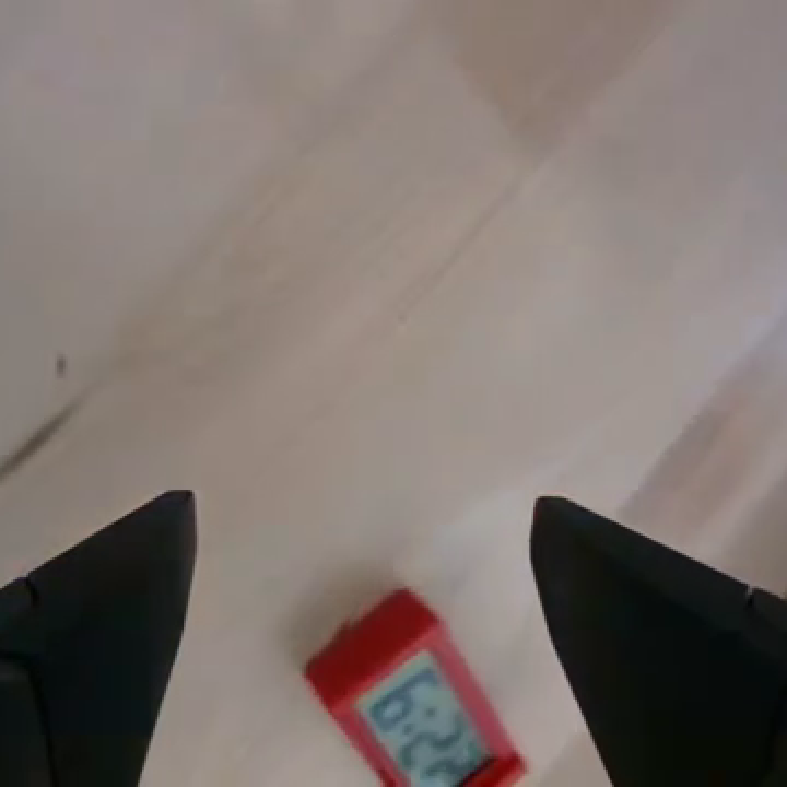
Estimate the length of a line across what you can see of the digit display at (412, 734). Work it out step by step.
Physical span ≈ 2.3 cm
Edges: (387, 751), (460, 704)
Apparent span = sqrt((460 - 387)^2 + (751 - 704)^2) = 87 px
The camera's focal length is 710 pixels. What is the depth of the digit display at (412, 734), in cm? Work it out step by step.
Depth = focal length * physical span / apparent span = 710 * 2.3 / 87 = 18.8 cm
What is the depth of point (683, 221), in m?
0.19
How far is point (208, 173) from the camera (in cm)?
14.1
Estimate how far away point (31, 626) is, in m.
0.06
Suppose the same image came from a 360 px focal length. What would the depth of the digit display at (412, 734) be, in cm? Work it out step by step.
Depth = focal length * physical span / apparent span = 360 * 2.3 / 87 = 9.5 cm
